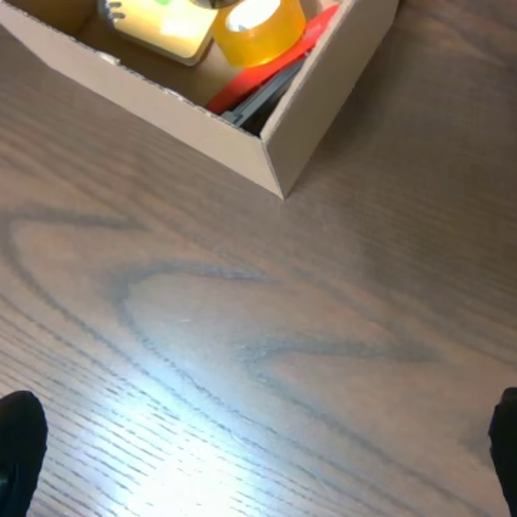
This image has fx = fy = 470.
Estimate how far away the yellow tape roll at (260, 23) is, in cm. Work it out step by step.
True span ≈ 5.2 cm
Edge pixels: (213, 33), (302, 33)
Apparent span = 302 - 213 = 89 px
Distance from the camera = focal length * true span / apparent span = 470 * 5.2 / 89 = 27.5 cm
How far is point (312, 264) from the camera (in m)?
0.283
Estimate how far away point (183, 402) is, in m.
0.284
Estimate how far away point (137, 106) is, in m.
0.273
